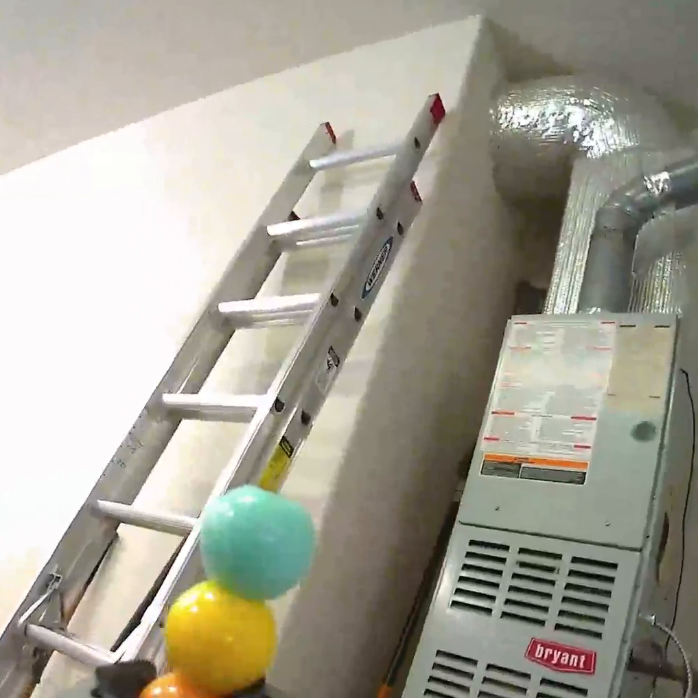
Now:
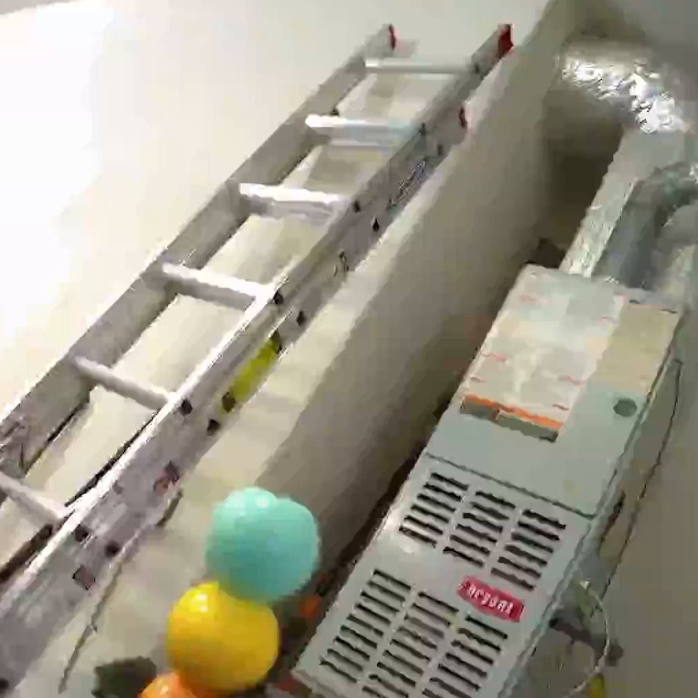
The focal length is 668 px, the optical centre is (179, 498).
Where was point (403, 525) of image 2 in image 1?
[454, 599]
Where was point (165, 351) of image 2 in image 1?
[180, 478]
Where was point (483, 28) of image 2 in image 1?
[414, 103]
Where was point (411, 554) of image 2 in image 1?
[469, 627]
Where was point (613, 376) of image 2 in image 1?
[625, 403]
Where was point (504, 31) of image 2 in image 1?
[434, 100]
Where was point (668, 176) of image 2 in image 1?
[626, 196]
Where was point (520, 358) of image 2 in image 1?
[529, 408]
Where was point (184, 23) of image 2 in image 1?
[136, 164]
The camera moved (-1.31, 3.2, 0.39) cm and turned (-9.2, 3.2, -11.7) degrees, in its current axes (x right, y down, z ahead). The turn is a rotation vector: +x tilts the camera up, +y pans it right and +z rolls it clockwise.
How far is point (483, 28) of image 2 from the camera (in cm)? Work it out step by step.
In image 1: (414, 103)
Lens distortion: too large to triangulate
Estimated depth ≈ 171.7 cm
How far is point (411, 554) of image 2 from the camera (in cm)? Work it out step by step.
In image 1: (469, 627)
Lens distortion: too large to triangulate
Estimated depth ≈ 125.7 cm
